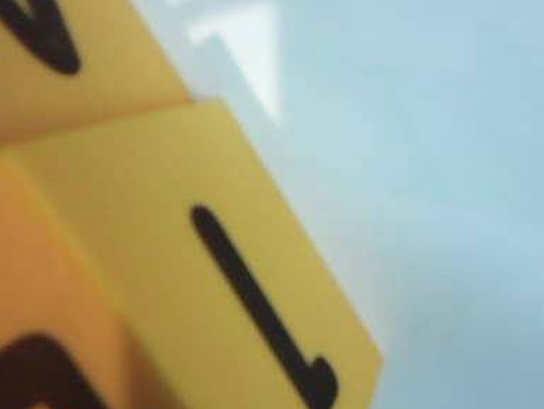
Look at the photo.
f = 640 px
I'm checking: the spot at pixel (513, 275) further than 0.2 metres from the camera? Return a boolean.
false
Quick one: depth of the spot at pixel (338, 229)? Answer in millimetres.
105 millimetres
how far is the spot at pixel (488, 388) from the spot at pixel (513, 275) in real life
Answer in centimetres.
2.1 centimetres
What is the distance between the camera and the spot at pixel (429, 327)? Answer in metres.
0.104 metres
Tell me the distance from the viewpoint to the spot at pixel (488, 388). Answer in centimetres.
10.4 centimetres
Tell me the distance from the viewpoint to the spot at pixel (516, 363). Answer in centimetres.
10.1 centimetres
